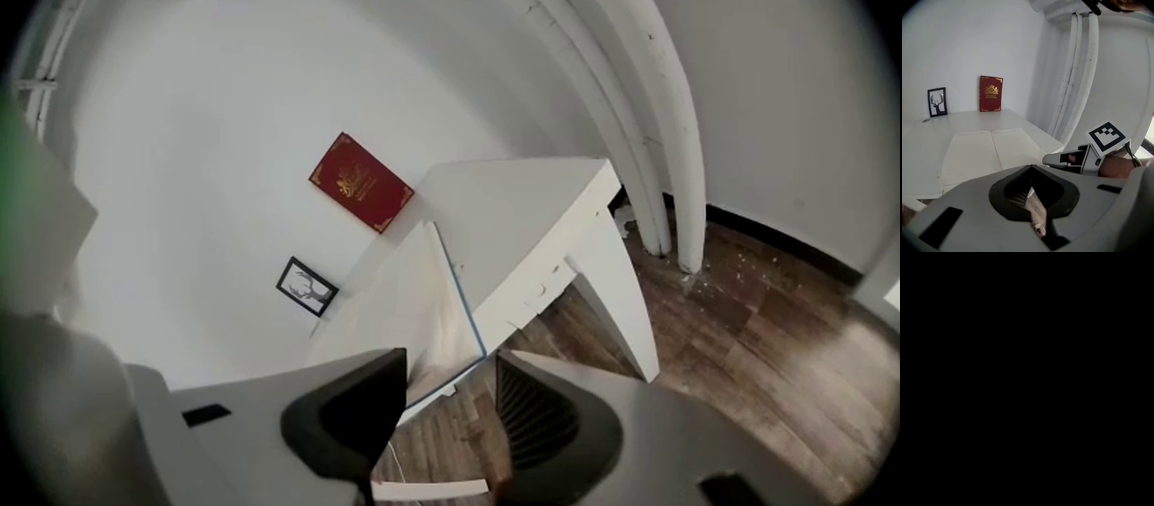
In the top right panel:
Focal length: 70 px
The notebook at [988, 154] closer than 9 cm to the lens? No
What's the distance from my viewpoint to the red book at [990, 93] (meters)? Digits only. 0.513
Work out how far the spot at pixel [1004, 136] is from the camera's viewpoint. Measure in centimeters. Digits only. 29.9
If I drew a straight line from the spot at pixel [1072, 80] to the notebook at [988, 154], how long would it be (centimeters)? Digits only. 72.7
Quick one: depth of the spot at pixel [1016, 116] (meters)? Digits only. 0.553
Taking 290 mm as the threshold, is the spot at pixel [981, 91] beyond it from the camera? Yes
